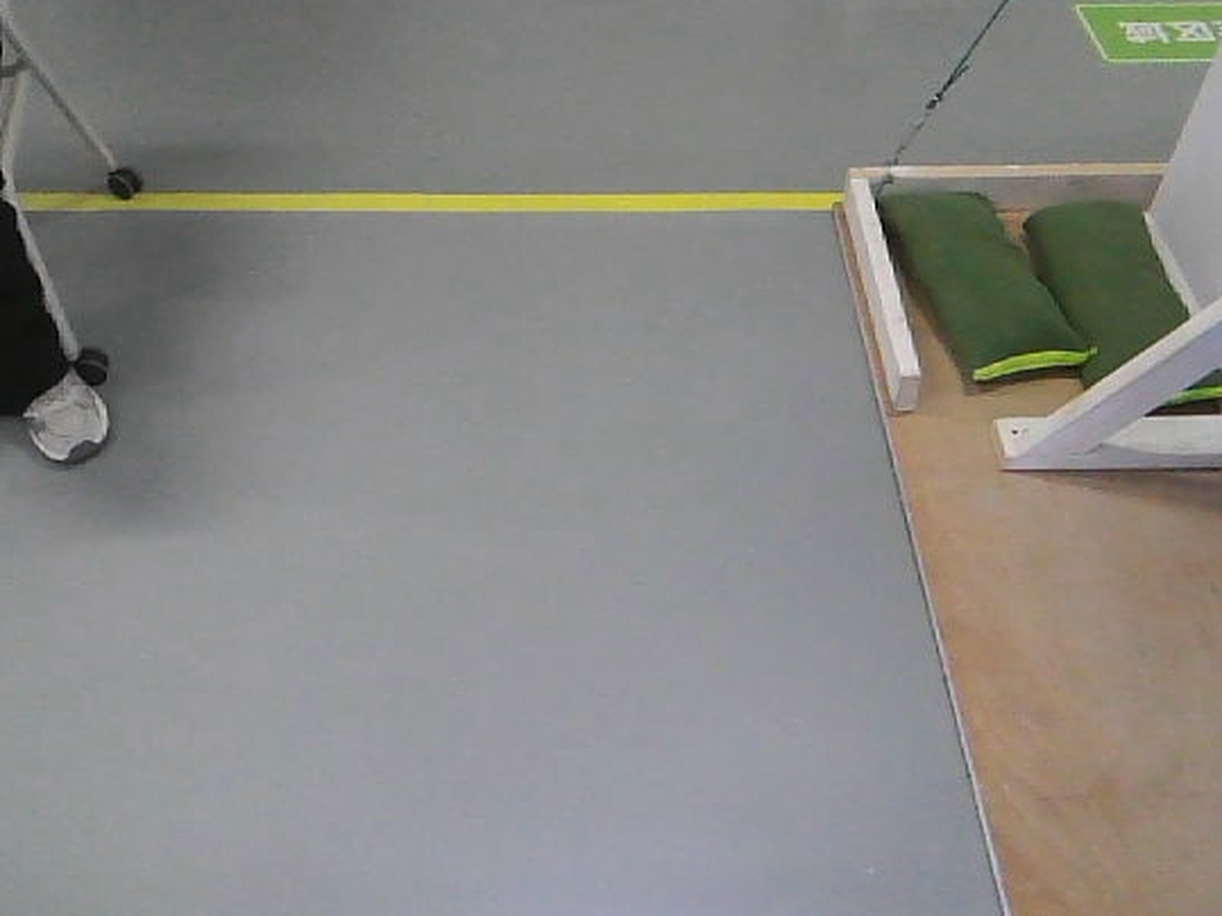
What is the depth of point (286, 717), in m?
1.442
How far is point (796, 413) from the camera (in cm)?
178.5
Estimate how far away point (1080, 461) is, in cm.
166.0
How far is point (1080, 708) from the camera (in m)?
1.422
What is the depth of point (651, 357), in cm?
185.2
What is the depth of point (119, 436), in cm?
174.5
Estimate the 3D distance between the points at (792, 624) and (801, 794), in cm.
24.2
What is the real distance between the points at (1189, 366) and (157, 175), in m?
1.903
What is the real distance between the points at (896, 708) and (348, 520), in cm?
82.1
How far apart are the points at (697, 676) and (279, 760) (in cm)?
53.9
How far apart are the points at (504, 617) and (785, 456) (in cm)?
50.0
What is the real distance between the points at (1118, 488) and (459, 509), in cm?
98.1
